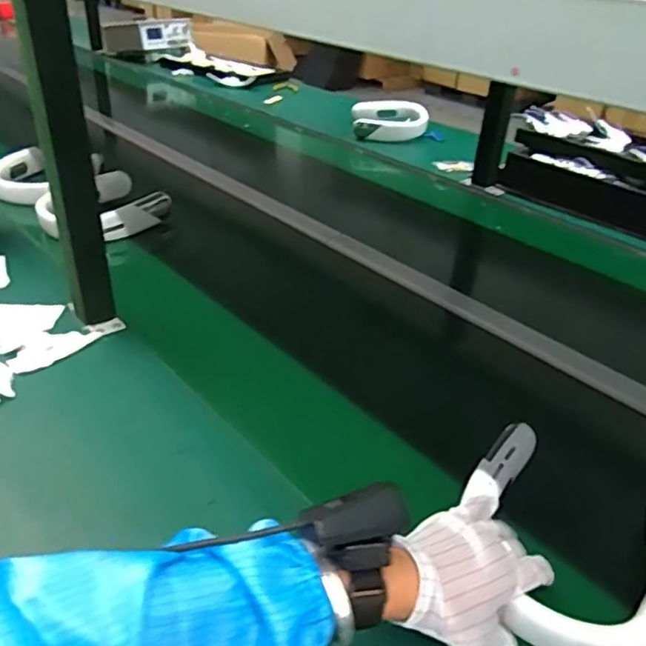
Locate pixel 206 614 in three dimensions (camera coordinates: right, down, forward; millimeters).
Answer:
(-65, 163, 332)

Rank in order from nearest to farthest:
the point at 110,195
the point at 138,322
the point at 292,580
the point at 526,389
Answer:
the point at 292,580
the point at 138,322
the point at 110,195
the point at 526,389

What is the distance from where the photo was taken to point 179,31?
96.38 inches

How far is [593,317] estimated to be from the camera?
67.59 inches

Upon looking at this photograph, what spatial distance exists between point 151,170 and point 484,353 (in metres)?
1.240

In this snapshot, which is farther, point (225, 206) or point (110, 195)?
point (225, 206)

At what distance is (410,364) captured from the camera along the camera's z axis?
2143mm

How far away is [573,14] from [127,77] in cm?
159.3

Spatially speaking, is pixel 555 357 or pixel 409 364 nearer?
pixel 555 357

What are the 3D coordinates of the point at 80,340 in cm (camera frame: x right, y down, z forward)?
(-30.6, 2.2, 74.8)

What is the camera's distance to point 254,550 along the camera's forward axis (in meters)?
0.360

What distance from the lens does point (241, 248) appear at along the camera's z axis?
2.088 meters

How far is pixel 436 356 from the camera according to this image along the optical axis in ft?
6.895

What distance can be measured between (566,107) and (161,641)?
1531 millimetres

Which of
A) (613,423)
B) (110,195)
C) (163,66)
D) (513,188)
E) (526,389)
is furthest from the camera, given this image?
(163,66)

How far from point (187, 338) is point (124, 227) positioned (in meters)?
0.378

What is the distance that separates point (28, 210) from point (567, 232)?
1.054 m

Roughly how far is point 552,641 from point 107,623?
33.0 cm

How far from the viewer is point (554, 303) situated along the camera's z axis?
173.0 centimetres

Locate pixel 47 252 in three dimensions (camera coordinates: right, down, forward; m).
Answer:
(-0.456, -0.117, 0.982)

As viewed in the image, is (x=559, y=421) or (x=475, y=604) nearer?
(x=475, y=604)

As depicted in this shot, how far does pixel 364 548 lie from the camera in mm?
376

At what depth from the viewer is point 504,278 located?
176.9cm
